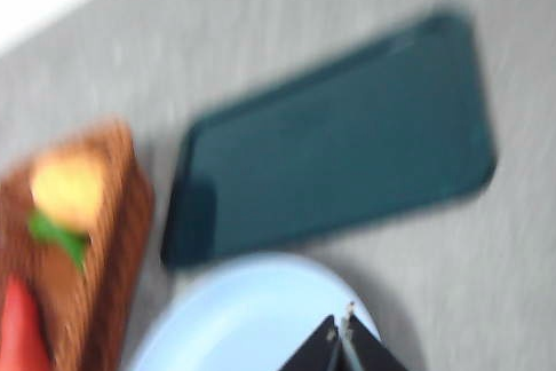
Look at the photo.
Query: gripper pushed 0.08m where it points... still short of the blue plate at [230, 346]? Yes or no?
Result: yes
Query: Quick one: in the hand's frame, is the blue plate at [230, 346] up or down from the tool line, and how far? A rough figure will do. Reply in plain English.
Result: Move the gripper 0.13m down.
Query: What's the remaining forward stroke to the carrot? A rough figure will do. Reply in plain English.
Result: 0.26m along the approach axis.
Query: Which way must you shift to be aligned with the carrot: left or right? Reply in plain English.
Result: Looks like left.
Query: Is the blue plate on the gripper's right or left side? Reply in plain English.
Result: left
